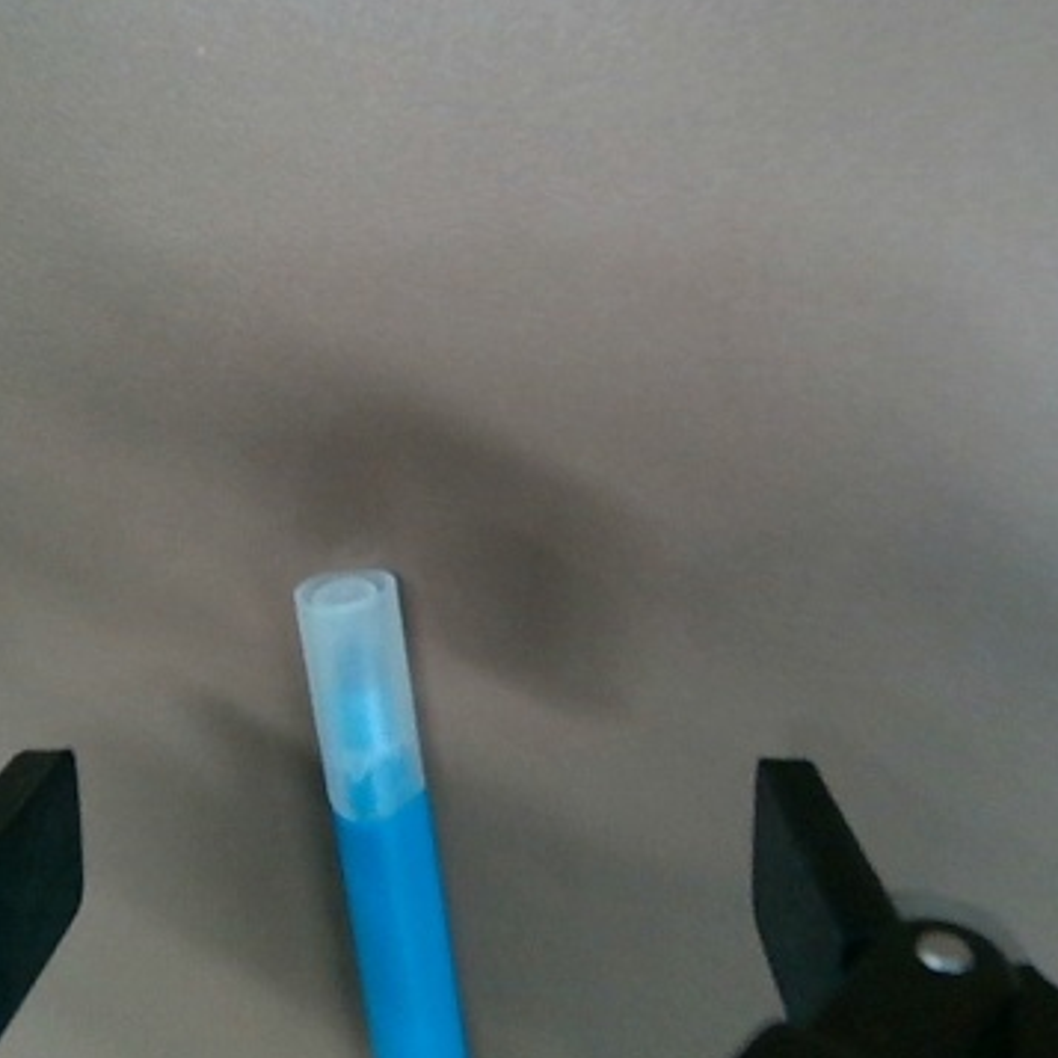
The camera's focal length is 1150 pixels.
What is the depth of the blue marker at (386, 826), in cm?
17.6
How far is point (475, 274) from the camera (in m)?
0.17
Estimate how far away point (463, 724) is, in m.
0.18
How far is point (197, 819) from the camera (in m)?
0.19
